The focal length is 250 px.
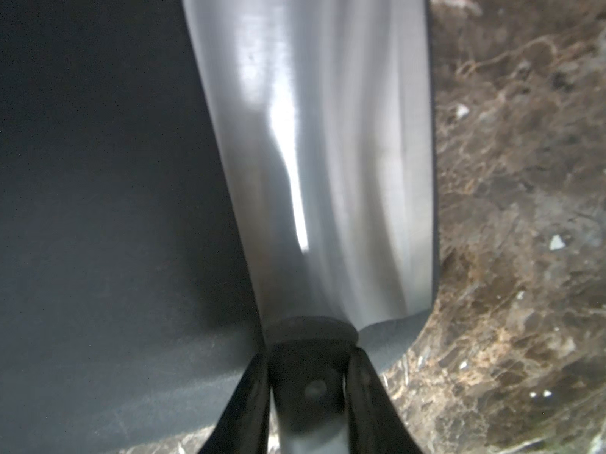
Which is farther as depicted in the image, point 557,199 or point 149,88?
point 557,199

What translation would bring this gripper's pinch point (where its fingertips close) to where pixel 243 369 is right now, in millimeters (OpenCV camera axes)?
(-24, 6, 8)

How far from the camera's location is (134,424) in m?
0.11

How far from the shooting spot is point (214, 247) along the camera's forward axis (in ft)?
0.29

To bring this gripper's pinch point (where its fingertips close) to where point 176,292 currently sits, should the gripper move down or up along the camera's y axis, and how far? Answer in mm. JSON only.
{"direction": "up", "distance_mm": 27}

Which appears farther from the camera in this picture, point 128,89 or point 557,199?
point 557,199

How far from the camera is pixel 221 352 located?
0.10m

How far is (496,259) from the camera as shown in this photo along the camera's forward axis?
0.10m

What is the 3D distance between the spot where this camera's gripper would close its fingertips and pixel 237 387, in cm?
2.7

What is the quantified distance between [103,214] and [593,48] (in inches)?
6.73

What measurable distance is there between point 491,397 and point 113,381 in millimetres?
168

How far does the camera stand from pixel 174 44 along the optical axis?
0.07 meters

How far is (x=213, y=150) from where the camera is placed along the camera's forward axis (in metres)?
0.08

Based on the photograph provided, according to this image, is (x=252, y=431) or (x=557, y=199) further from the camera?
(x=557, y=199)

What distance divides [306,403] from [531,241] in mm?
106

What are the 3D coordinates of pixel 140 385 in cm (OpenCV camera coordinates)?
(-6.4, 5.9, 10.1)

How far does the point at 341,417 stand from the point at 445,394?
0.225ft

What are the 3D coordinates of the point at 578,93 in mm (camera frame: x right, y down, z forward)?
(98, -44, 90)

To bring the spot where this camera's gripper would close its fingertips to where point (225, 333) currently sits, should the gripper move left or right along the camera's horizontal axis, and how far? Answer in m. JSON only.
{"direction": "left", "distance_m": 0.029}

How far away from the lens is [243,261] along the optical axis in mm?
92

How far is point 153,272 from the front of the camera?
3.48 inches

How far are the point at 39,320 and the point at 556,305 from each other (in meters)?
0.20

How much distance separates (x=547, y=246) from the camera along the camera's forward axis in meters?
0.11

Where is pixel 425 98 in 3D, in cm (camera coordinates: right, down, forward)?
(4.2, -4.1, 8.6)
